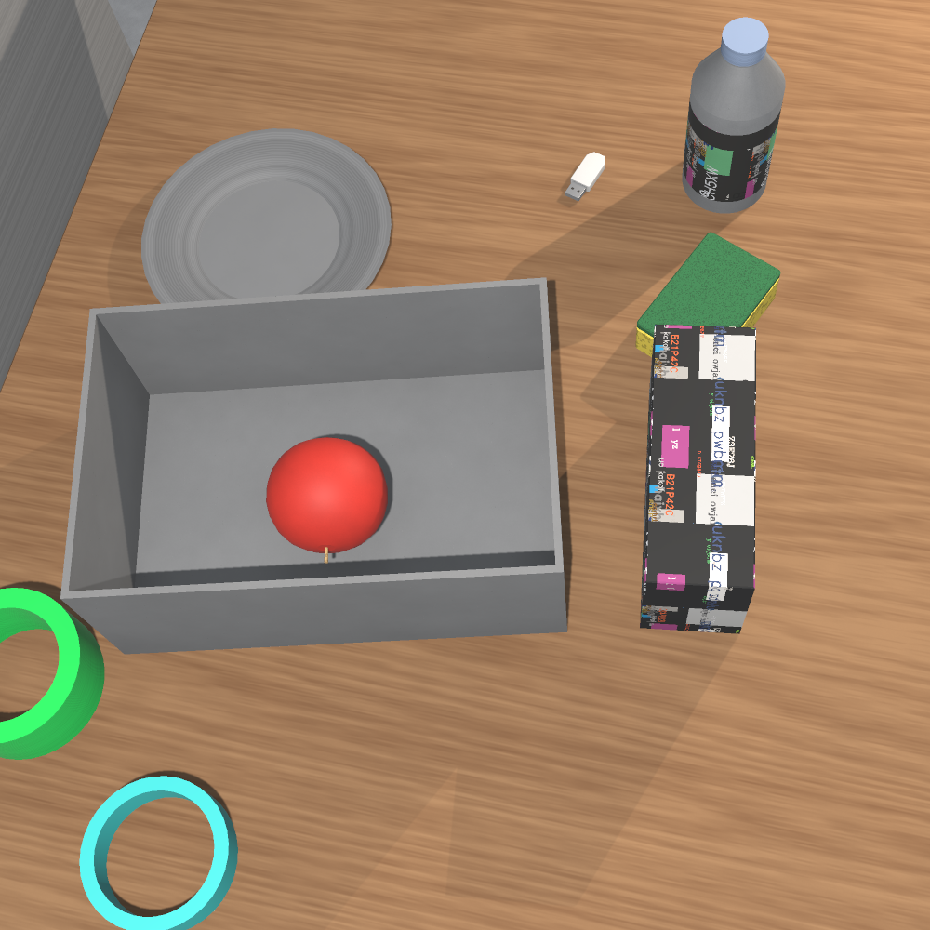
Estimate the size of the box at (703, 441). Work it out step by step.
Actual size ≈ 19.7 cm
Edges: (696, 631), (708, 326)
Size in the image = √((708 - 696)² + (631 - 326)²) = 305 px
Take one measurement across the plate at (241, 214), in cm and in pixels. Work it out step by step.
Actual size ≈ 18.8 cm
Edges: (145, 221), (387, 204)
Size in the image = √((387 - 145)² + (221 - 204)²) = 243 px
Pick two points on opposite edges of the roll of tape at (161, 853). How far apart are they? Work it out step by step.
Actual size ≈ 9.7 cm
Edges: (80, 853), (237, 853)
Size in the image = 237 - 80 = 157 px
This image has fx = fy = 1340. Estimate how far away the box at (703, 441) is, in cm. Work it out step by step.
Depth = focal length · actual size / size in the image = 1340 · 19.7 / 305 = 86.6 cm
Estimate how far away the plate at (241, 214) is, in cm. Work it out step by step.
Depth = focal length · actual size / size in the image = 1340 · 18.8 / 243 = 103.7 cm
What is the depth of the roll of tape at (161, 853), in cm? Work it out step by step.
Depth = focal length · actual size / size in the image = 1340 · 9.7 / 157 = 82.8 cm
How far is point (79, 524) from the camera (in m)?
0.828
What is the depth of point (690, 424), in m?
0.840
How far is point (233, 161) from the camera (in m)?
1.056
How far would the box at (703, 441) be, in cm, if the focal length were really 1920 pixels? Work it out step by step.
Depth = focal length · actual size / size in the image = 1920 · 19.7 / 305 = 124.0 cm
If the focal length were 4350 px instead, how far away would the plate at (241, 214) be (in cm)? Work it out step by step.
Depth = focal length · actual size / size in the image = 4350 · 18.8 / 243 = 336.5 cm
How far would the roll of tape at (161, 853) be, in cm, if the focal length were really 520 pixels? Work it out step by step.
Depth = focal length · actual size / size in the image = 520 · 9.7 / 157 = 32.1 cm
